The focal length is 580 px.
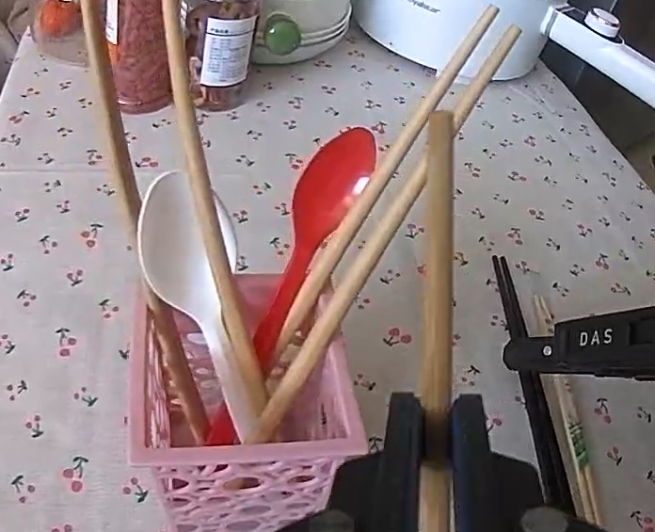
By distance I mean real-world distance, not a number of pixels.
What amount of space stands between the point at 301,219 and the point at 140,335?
0.07 m

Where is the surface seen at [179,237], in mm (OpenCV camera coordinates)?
(-52, -10, 196)

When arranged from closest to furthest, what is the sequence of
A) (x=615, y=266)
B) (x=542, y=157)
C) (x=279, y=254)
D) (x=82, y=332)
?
1. (x=82, y=332)
2. (x=279, y=254)
3. (x=615, y=266)
4. (x=542, y=157)

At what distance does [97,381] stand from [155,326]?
0.10m

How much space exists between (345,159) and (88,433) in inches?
7.22

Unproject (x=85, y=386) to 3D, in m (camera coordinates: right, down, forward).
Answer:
(-0.129, 0.061, 0.280)

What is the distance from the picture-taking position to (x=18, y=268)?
0.32 m

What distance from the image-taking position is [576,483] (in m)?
0.28

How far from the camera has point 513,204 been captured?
0.44 meters

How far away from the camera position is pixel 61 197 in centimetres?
35.9

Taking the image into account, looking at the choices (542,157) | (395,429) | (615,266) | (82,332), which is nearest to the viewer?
(395,429)

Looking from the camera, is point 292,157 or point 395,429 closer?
point 395,429

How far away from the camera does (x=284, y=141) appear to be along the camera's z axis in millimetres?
440

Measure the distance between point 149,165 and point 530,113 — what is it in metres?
0.37

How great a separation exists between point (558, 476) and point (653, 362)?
4.51 inches

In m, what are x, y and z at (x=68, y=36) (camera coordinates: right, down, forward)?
(-0.245, -0.204, 0.463)

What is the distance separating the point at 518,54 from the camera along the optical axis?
53.4cm

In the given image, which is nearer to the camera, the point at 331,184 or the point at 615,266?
the point at 331,184

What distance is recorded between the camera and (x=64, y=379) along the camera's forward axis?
11.01 inches

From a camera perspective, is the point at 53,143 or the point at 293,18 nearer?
the point at 53,143

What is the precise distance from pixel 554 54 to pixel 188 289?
64.5 centimetres

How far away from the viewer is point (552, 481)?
276mm

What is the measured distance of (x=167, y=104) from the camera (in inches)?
17.55
